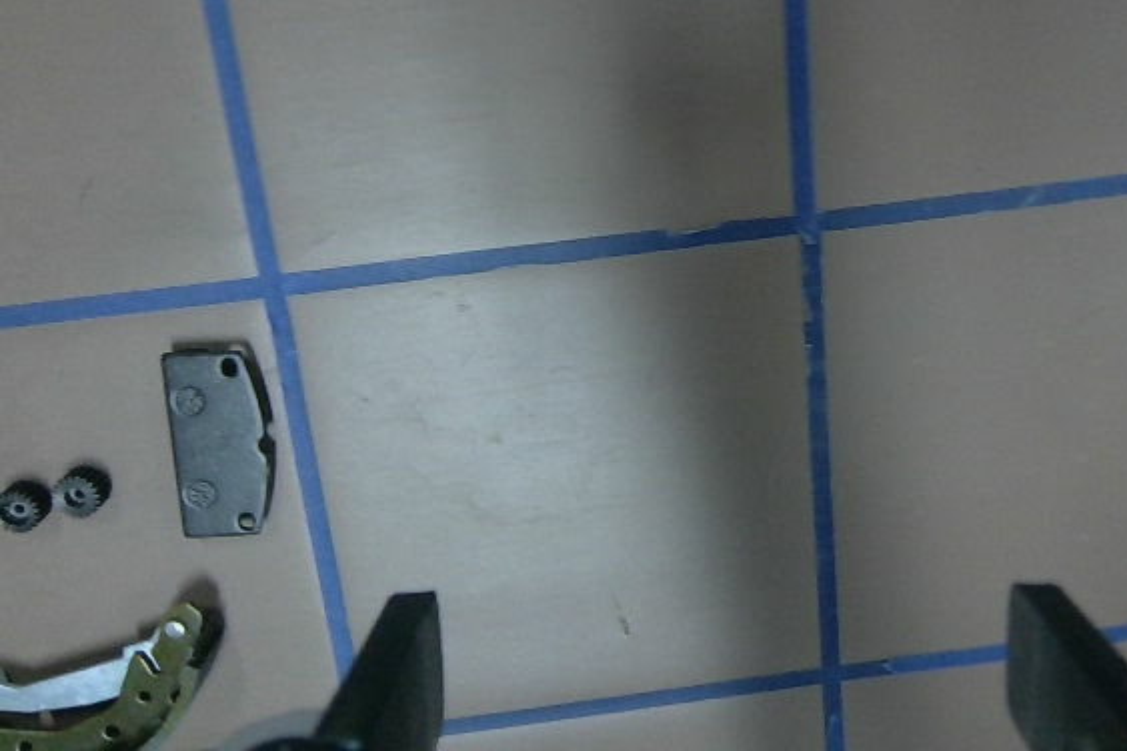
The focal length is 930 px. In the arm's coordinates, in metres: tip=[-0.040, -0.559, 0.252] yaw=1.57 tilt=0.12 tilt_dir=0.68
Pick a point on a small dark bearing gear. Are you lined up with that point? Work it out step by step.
Small dark bearing gear: pixel (25, 501)
Going straight down, the gripper lands at: (633, 280)
Error right in the image ~ -0.280 m
Error up in the image ~ -0.091 m
Image right, in the arm's axes = (cos(yaw), sin(yaw)) = (cos(1.57), sin(1.57)) = (0.001, 1.000)
Image up, in the arm's axes = (-sin(yaw), cos(yaw)) = (-1.000, 0.001)
Move = error right * image right + error up * image up = -0.280 * (0.001, 1.000) + (-0.091) * (-1.000, 0.001) = (0.091, -0.280) m
Target = tip + move = (-0.040, -0.559) + (0.091, -0.280) = (0.051, -0.839) m
Distance to move = sqrt(0.091**2 + (-0.280)**2) = 0.294 m
Lined up (within 0.02 m)? 0.294 >= 0.02, so no
